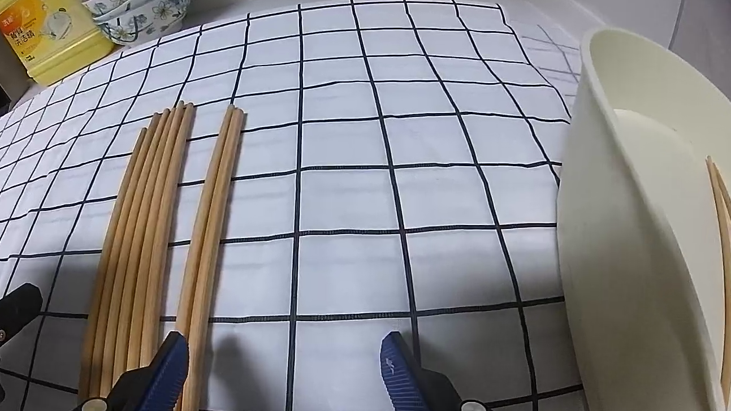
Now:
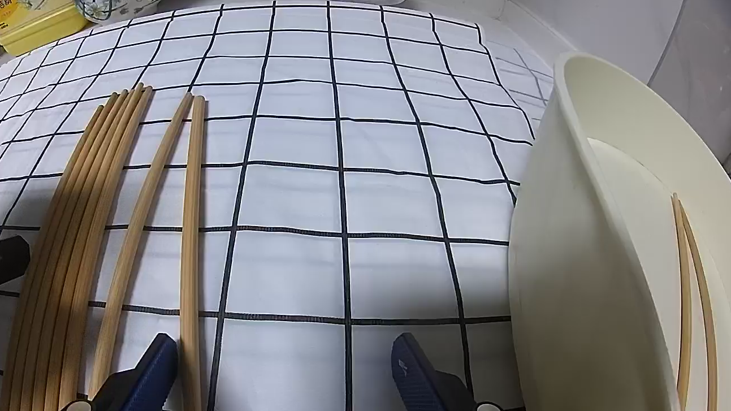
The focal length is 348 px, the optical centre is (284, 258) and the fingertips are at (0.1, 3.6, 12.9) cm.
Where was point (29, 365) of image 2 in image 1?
[105, 382]
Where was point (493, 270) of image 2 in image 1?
[545, 252]
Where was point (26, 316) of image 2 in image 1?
[97, 336]
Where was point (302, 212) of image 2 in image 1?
[360, 212]
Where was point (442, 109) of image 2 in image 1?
[478, 96]
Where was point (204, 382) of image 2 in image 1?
[280, 383]
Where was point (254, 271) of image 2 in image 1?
[321, 274]
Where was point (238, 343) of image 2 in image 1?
[312, 344]
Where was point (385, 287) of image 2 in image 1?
[446, 278]
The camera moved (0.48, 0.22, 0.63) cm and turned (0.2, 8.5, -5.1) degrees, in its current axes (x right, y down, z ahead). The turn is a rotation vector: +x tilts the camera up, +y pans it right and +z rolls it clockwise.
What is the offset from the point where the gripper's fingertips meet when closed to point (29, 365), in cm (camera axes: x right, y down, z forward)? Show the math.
Same point in image 1: (105, 382)
Lens distortion: too large to triangulate
Depth by eye ≈ 11.0 cm
Right of the camera ≈ -10.5 cm
Down from the camera ≈ 4.4 cm
Offset = (right, down, depth) − fingertips = (-10.5, 4.4, 11.0) − (0.1, 3.6, 12.9) = (-10.6, 0.8, -1.9) cm
If I closed now, would that point be between the fingertips? no
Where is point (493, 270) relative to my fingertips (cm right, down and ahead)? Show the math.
Same point in image 1: (545, 252)
Lens distortion: too large to triangulate
Depth by eye ≈ 13.3 cm
Right of the camera ≈ 9.2 cm
Down from the camera ≈ 0.5 cm
Offset = (right, down, depth) − fingertips = (9.2, 0.5, 13.3) − (0.1, 3.6, 12.9) = (9.1, -3.1, 0.4) cm
If I closed now, would that point be between the fingertips? no
